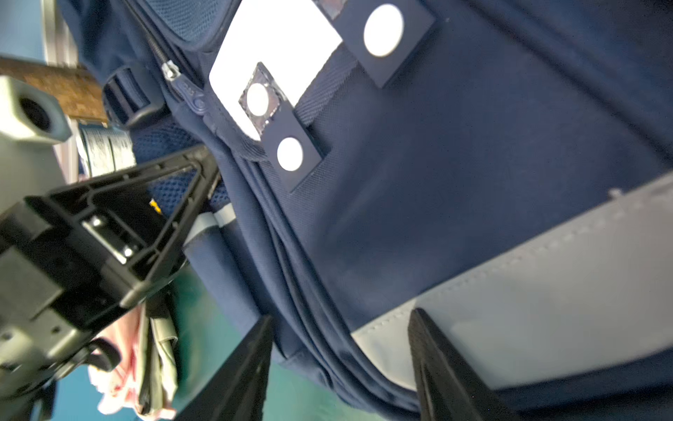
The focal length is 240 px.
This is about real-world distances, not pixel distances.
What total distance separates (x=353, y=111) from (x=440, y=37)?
0.119 ft

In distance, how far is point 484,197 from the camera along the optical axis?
81 millimetres

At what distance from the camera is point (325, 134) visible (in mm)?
104

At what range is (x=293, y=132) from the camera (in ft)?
0.352

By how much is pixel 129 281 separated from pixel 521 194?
17.5cm

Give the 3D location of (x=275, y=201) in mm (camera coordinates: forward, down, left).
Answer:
(123, -2, 31)

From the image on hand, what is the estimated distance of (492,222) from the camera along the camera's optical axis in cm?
8.2

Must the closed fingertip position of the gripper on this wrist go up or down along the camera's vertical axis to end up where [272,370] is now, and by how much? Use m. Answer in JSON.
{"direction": "down", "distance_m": 0.086}

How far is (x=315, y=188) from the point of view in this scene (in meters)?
0.110

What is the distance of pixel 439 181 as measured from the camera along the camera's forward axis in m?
0.086

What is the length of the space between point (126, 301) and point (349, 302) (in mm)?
115

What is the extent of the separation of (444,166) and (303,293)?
8.5 cm

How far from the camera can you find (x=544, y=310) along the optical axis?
0.081 metres

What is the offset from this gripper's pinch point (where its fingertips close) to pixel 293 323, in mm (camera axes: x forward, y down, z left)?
(24, 5, 21)

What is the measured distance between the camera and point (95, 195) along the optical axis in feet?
0.400

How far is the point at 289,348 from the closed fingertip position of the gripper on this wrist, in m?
0.046

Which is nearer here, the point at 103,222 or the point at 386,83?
the point at 386,83

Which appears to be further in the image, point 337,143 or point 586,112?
point 337,143

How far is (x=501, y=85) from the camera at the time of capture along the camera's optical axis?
0.230ft

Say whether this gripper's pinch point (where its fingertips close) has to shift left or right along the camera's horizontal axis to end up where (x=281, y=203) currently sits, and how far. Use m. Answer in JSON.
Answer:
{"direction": "left", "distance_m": 0.028}

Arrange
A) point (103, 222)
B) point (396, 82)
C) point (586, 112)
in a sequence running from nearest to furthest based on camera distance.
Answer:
point (586, 112) → point (396, 82) → point (103, 222)

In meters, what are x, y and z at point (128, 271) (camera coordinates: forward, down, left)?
(0.120, 0.032, 0.105)

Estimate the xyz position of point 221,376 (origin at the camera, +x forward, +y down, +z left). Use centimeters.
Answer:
(6.9, 4.7, 3.3)

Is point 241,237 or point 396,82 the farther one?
point 241,237

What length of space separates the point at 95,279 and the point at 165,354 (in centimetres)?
34.8

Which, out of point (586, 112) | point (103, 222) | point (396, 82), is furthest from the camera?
point (103, 222)

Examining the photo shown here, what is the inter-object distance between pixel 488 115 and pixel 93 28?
10.08 inches
